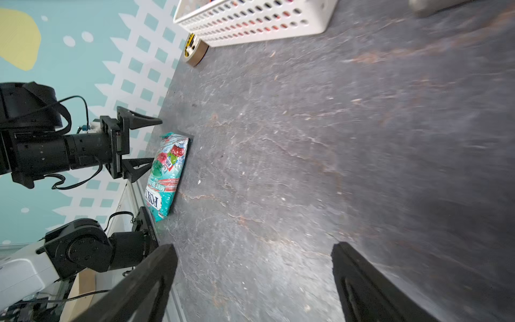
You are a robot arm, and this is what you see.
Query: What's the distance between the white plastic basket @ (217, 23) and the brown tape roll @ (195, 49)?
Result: 148mm
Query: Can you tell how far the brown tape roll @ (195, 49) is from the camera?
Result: 402mm
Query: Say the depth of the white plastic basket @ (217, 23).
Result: 278mm
